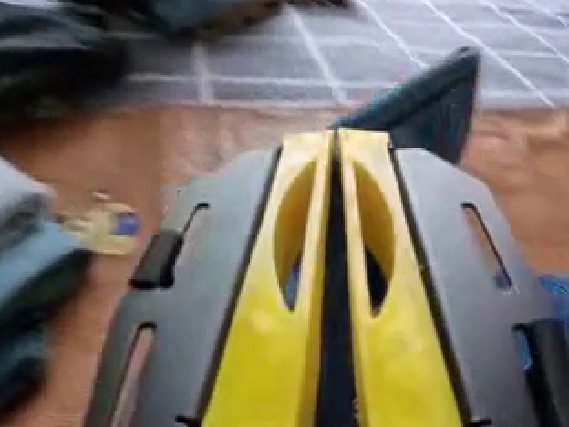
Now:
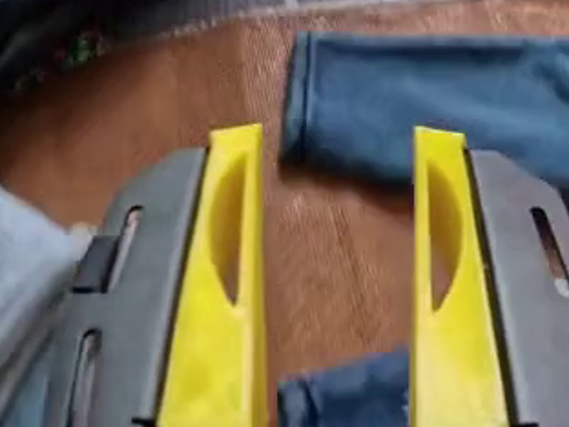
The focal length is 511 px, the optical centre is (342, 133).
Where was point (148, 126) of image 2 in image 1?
[89, 161]
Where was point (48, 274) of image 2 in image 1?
[20, 193]
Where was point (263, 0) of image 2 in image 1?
[185, 96]
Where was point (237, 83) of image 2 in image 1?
[160, 143]
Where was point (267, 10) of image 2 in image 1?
[187, 101]
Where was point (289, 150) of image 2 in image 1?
hidden
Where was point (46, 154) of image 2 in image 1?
hidden
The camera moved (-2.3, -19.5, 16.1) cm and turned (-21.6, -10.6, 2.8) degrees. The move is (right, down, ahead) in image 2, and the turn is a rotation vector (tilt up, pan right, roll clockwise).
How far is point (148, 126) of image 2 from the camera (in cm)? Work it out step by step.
In image 1: (89, 161)
Lens distortion: too large to triangulate
Depth ≈ 51.4 cm
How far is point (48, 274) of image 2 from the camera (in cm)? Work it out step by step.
In image 1: (20, 193)
Lens distortion: too large to triangulate
Depth ≈ 30.3 cm
